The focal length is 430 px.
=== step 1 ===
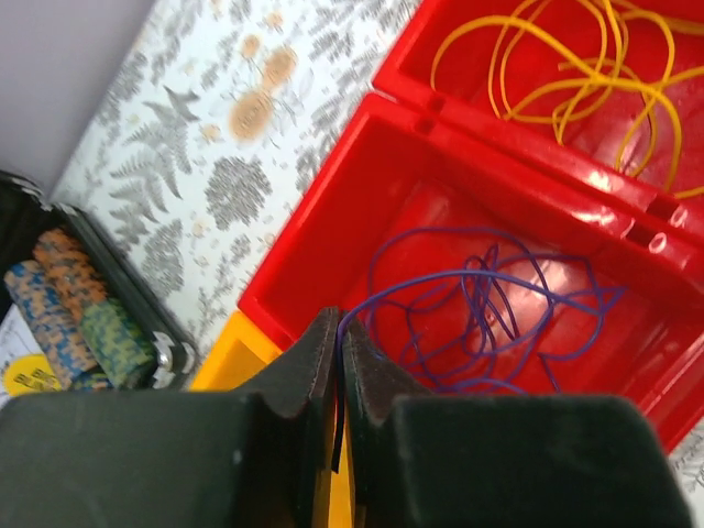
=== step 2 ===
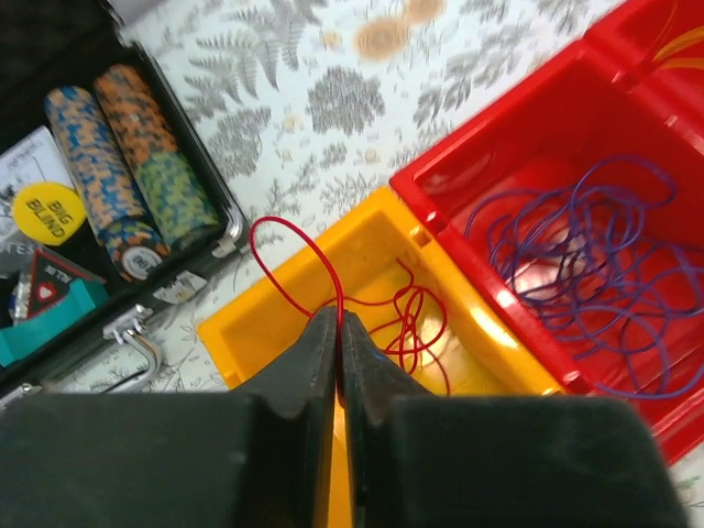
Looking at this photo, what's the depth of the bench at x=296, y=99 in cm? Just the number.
33.4
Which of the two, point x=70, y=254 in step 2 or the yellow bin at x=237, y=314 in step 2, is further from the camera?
point x=70, y=254 in step 2
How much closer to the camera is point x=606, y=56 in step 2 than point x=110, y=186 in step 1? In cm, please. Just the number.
19.5
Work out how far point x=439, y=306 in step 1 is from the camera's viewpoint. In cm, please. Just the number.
24.1
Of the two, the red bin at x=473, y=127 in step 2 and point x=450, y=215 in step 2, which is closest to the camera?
red bin at x=473, y=127 in step 2
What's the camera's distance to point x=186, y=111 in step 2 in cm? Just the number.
35.7
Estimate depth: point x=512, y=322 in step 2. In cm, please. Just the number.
18.2
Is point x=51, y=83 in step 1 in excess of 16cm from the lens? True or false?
True
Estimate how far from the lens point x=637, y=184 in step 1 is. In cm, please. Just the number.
14.0
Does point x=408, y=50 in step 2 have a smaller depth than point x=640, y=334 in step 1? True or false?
False
